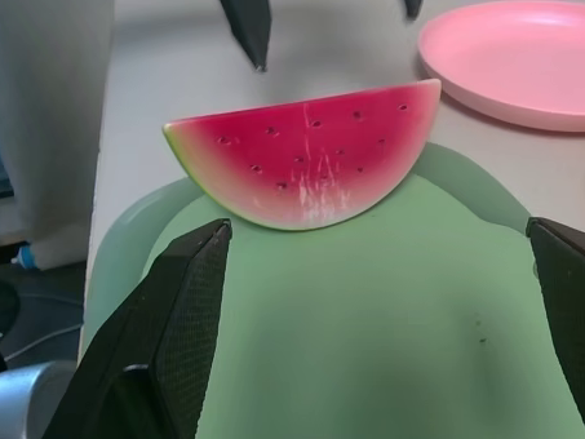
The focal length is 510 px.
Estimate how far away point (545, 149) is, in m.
0.312
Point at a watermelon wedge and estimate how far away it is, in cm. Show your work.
Location: (302, 164)
Edge pixels: (197, 182), (424, 145)
Size in the image = sqrt((424 - 197)**2 + (182 - 145)**2) = 230 px
Real size ~ 11.9 cm
Depth = focal length * real size / size in the image = 510 * 11.9 / 230 = 26.4 cm
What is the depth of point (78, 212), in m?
1.044
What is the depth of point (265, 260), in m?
0.249
